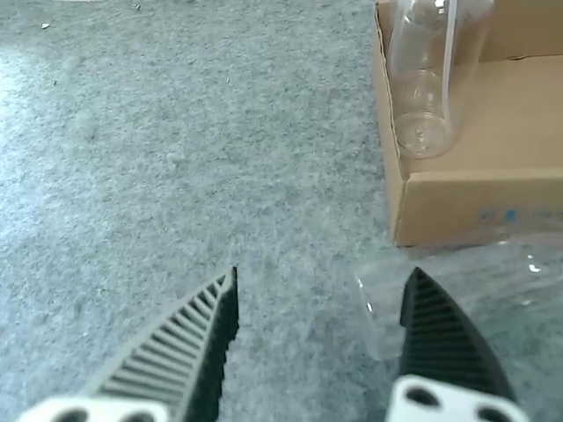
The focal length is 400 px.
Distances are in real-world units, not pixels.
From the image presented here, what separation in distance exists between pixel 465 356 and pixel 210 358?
0.061 metres

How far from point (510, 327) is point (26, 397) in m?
0.222

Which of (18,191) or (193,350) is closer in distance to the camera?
(193,350)

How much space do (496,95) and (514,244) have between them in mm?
106

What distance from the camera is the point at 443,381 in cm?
8.7

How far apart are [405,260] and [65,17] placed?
1.228 ft

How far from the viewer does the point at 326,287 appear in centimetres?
19.0

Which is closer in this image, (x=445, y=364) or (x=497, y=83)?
(x=445, y=364)

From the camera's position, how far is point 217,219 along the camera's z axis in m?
0.221

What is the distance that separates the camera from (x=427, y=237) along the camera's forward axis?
0.618 feet

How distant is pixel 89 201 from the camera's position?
24.5 centimetres

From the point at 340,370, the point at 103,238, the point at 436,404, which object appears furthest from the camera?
the point at 103,238

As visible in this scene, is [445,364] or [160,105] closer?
[445,364]

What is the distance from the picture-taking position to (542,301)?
170 mm

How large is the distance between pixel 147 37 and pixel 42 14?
0.454 feet

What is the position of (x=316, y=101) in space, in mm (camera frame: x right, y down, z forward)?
(23, -72, 254)

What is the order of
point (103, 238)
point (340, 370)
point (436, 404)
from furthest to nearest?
1. point (103, 238)
2. point (340, 370)
3. point (436, 404)

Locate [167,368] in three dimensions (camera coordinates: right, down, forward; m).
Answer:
(-0.025, 0.034, 0.087)

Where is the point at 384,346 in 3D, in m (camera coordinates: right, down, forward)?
(0.045, 0.057, 0.171)

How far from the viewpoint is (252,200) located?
0.732 feet

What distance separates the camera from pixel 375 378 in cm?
16.6

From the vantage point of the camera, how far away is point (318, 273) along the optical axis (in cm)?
19.4

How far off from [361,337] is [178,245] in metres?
0.107
